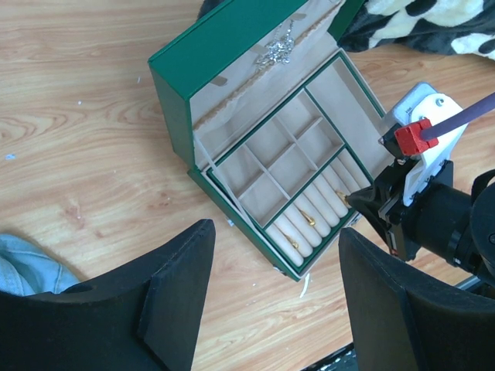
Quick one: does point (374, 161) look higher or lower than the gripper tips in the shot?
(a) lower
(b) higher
(b) higher
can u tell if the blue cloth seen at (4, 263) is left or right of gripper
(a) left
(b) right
(a) left
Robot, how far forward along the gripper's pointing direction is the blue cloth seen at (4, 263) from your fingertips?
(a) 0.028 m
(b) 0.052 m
(b) 0.052 m
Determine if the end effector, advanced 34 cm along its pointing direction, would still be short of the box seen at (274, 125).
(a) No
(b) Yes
(a) No
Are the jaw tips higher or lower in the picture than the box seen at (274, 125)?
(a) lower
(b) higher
(a) lower
